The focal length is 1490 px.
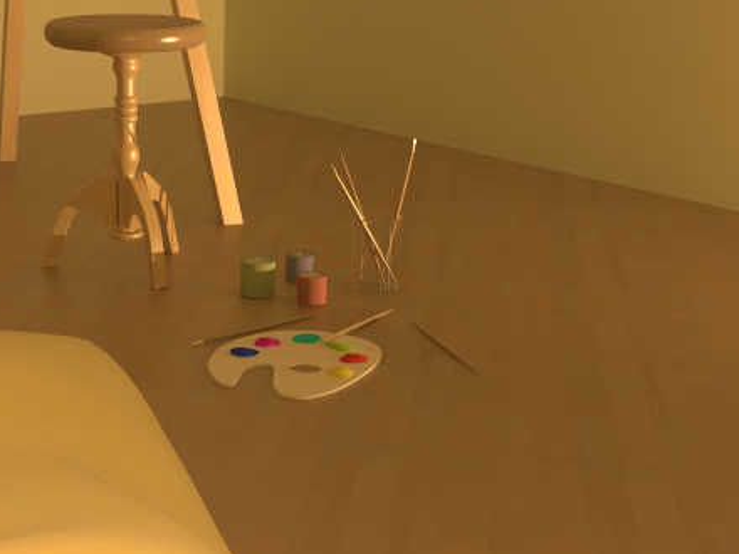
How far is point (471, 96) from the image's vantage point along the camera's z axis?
15.6ft

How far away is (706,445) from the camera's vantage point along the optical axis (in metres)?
2.41

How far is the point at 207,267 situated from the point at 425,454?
1.14 m

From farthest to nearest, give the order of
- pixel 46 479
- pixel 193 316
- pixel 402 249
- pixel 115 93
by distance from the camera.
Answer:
1. pixel 115 93
2. pixel 402 249
3. pixel 193 316
4. pixel 46 479

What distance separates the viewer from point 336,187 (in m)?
4.21

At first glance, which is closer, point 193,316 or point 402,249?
point 193,316

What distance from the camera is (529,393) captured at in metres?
2.61

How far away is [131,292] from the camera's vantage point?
122 inches

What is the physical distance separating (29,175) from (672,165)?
5.93ft

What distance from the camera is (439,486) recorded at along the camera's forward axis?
7.23 feet

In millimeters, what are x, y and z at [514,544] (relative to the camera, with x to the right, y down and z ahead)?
(190, 355, 2026)

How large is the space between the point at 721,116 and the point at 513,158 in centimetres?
77

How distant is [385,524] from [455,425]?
41 centimetres

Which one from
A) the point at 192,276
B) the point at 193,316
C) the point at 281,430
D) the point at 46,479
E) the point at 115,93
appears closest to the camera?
the point at 46,479

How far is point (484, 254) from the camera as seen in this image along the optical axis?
353 cm

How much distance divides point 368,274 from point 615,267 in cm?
63

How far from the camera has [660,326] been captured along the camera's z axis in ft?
9.93

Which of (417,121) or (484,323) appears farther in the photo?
(417,121)

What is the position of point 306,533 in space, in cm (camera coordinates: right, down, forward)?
(-9, 34, 202)

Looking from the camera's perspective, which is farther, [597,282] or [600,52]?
[600,52]

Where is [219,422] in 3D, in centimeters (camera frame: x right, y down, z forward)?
(-24, 23, 240)

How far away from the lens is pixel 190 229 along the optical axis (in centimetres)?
367

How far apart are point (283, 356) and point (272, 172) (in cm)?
174
